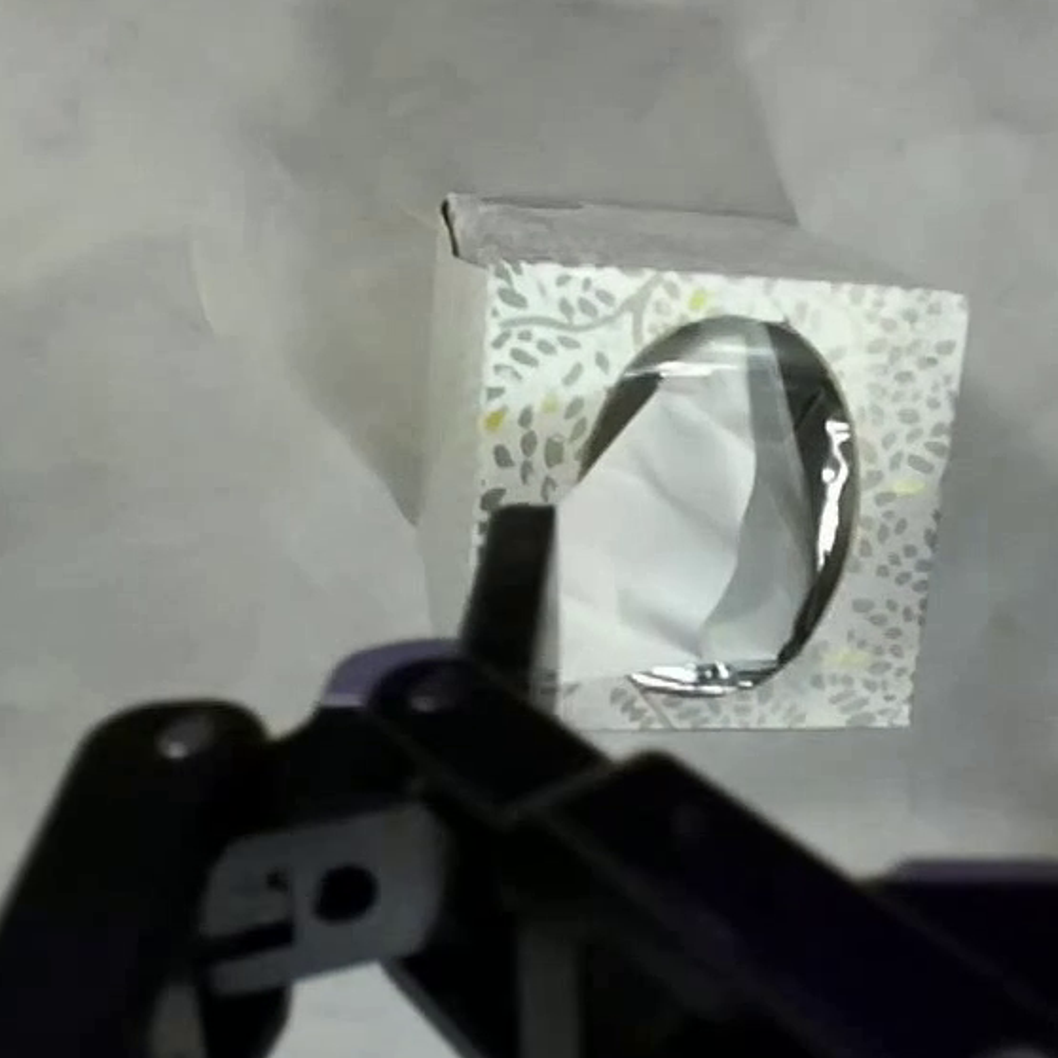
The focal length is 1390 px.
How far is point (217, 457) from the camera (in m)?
0.419
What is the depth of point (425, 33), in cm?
40.4
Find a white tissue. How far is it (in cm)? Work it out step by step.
Pixel: (689, 535)
Opposite edges: (661, 368), (692, 664)
Size in pixels = sqrt((692 - 661)^2 + (664 - 368)^2) = 298 px
True size: about 6.5 cm
Depth = focal length * true size / size in pixels = 1390 * 6.5 / 298 = 30.3 cm
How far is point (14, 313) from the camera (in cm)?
39.6
